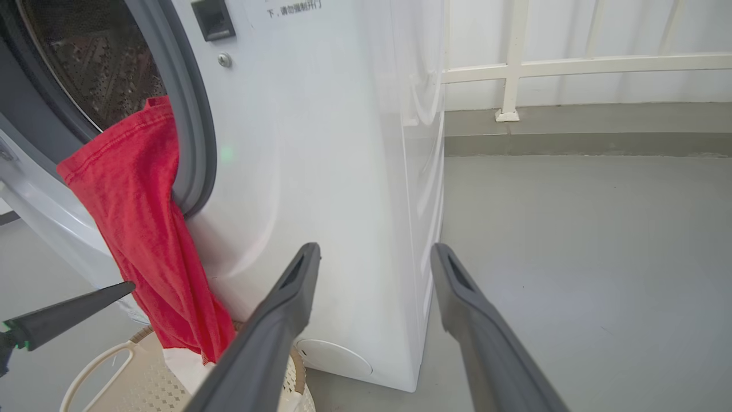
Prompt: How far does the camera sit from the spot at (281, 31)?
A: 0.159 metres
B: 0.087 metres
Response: A

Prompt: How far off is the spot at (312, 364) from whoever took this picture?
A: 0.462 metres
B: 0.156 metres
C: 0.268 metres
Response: A

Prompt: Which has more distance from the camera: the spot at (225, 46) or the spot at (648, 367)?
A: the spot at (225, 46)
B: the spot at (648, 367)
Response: B

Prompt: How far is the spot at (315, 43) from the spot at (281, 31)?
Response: 0.021 metres

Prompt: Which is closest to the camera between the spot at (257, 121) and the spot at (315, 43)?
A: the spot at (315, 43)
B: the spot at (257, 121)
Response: A

